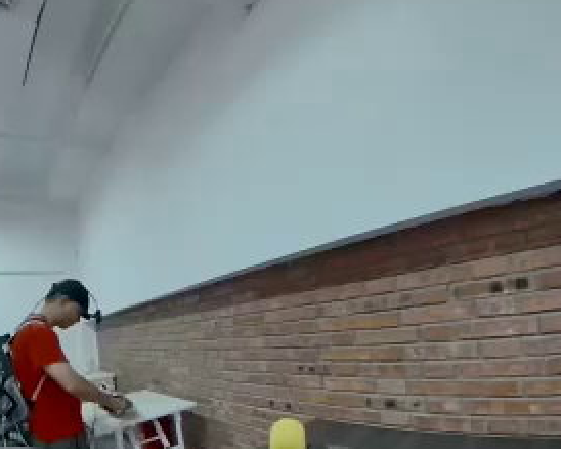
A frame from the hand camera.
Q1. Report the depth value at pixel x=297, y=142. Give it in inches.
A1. Approximately 46.8in.

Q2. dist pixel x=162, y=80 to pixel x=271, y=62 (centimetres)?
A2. Approximately 127.1cm.

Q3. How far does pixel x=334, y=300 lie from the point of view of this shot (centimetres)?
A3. Approximately 113.4cm.

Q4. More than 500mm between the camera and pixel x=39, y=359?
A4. Yep.

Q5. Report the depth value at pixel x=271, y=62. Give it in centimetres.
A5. Approximately 137.4cm.

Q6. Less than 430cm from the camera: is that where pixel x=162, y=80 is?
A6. Yep.

